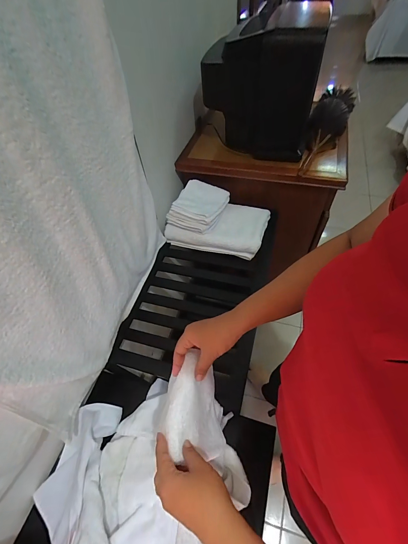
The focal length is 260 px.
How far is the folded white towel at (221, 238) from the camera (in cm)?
95.7
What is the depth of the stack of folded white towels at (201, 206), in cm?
91.8
